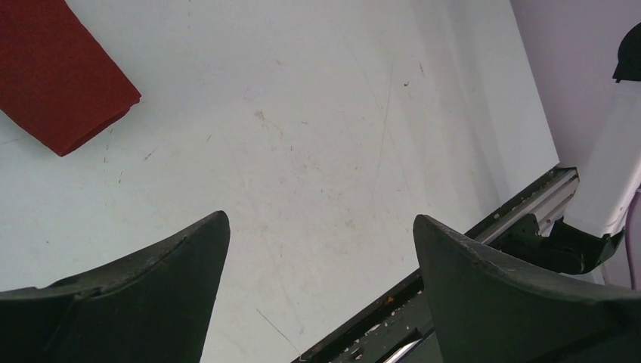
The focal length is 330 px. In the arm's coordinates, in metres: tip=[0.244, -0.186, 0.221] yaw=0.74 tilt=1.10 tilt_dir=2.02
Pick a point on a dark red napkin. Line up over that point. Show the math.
Dark red napkin: at (67, 91)
Where the gripper would land: (220, 226)
Gap right in the picture ~ -0.132 m
Gap up in the picture ~ 0.111 m
Picture right, in the arm's axes = (cos(yaw), sin(yaw)) = (cos(0.74), sin(0.74)) = (0.738, 0.674)
Picture up, in the arm's axes = (-sin(yaw), cos(yaw)) = (-0.674, 0.738)
Move = gap right * picture right + gap up * picture up = -0.132 * (0.738, 0.674) + 0.111 * (-0.674, 0.738) = (-0.172, -0.007) m
New position = tip + move = (0.244, -0.186) + (-0.172, -0.007) = (0.072, -0.193) m
Length of the move = sqrt((-0.172)**2 + (-0.007)**2) = 0.172 m
Lined up before moving (within 0.02 m)? 0.172 >= 0.02, so no
